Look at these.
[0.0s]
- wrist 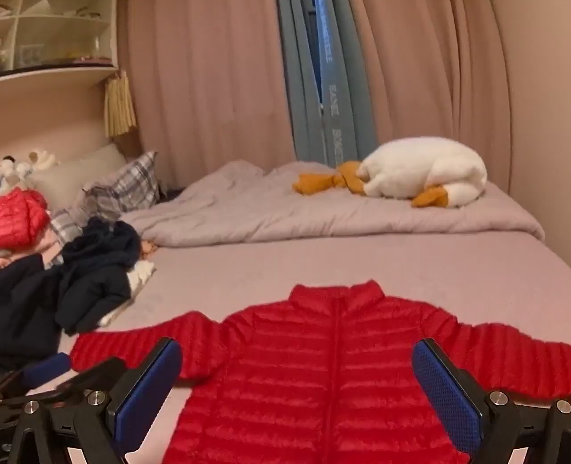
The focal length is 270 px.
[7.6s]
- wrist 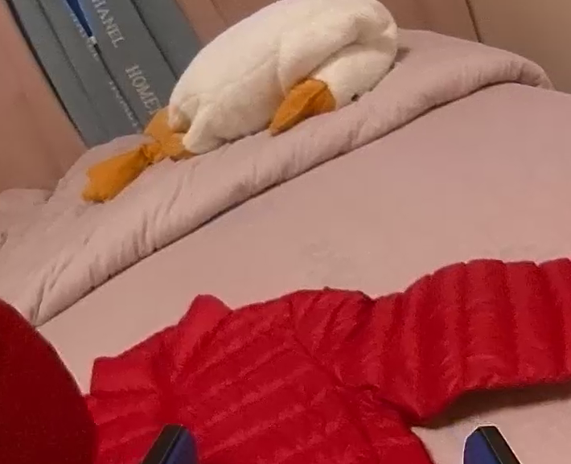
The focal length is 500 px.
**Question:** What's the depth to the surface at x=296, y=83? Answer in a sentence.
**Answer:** Along the camera's viewing axis, the surface at x=296, y=83 is 0.9 meters out.

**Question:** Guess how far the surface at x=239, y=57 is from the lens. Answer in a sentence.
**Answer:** The z-distance from the camera to the surface at x=239, y=57 is 0.9 meters.

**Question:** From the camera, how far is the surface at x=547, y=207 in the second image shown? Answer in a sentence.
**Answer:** The z-distance from the camera to the surface at x=547, y=207 in the second image shown is 0.5 meters.

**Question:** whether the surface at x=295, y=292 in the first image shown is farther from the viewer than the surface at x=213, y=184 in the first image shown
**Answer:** No

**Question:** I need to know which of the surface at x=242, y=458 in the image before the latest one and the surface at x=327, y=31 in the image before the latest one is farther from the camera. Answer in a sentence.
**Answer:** Out of the surface at x=242, y=458 in the image before the latest one and the surface at x=327, y=31 in the image before the latest one, the one further from the camera is the surface at x=327, y=31 in the image before the latest one.

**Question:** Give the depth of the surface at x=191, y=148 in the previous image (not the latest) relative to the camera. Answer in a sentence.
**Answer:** The surface at x=191, y=148 in the previous image (not the latest) is at a depth of 1.6 meters.

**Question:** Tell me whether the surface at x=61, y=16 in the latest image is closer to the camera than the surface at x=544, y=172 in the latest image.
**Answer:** No

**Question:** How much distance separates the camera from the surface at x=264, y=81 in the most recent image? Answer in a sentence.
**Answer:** From where the picture was taken, the surface at x=264, y=81 in the most recent image is about 0.9 meters away.

